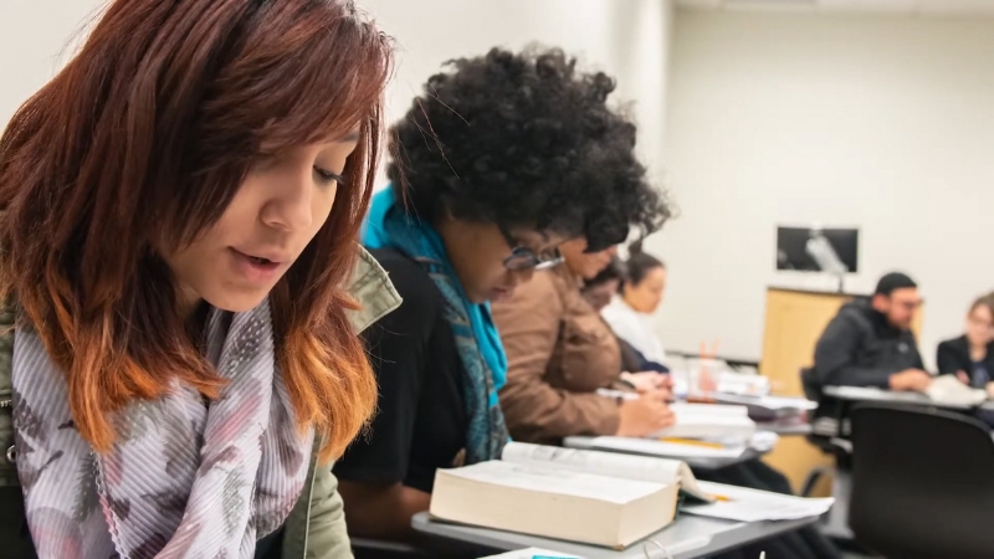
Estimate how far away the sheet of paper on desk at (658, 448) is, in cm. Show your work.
Endpoints: (589, 442), (741, 454)
Actual span ≈ 31.7 cm
Span in pixels = √((741 − 589)² + (454 − 442)²) = 152 px
Focal length ≈ 1010 px
Distance = focal length × actual span / span in pixels = 1010 × 31.7 / 152 = 210.6 cm
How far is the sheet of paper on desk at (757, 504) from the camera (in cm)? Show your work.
Endpoints: (699, 486), (832, 504)
Actual span ≈ 21.8 cm
Span in pixels = √((832 − 699)² + (504 − 486)²) = 134 px
Distance = focal length × actual span / span in pixels = 1010 × 21.8 / 134 = 164.3 cm
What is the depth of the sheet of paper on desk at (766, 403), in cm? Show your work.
Endpoints: (715, 399), (818, 405)
Actual span ≈ 30.4 cm
Span in pixels = √((818 − 715)² + (405 − 399)²) = 103 px
Distance = focal length × actual span / span in pixels = 1010 × 30.4 / 103 = 298.1 cm
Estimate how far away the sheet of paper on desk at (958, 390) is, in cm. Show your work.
Endpoints: (925, 388), (986, 395)
Actual span ≈ 26.4 cm
Span in pixels = √((986 − 925)² + (395 − 388)²) = 61 px
Distance = focal length × actual span / span in pixels = 1010 × 26.4 / 61 = 437.1 cm
